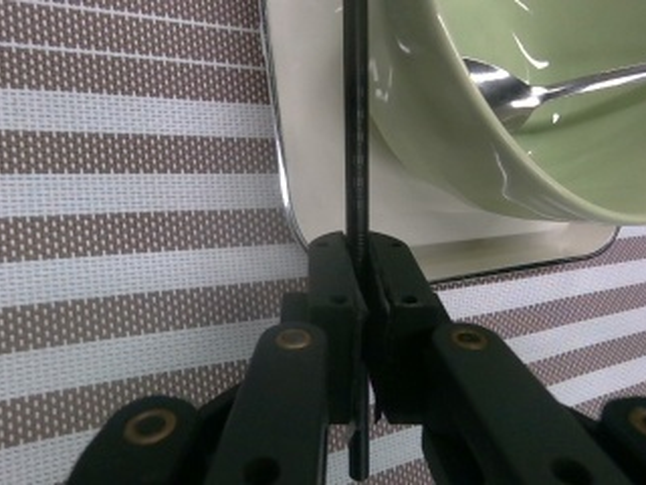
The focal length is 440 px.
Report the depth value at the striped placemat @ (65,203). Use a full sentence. From the lens, the striped placemat @ (65,203) is about 114 mm away.
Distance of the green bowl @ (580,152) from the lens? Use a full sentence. The camera's distance to the green bowl @ (580,152) comes out to 158 mm.
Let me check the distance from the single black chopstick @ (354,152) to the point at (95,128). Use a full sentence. From the single black chopstick @ (354,152) to the point at (95,128) it is 75 mm.
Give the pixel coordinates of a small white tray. (311,172)
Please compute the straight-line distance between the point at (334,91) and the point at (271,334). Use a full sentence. The distance separating the point at (334,91) and the point at (271,334) is roughly 101 mm.
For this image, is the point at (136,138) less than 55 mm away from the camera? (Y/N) N
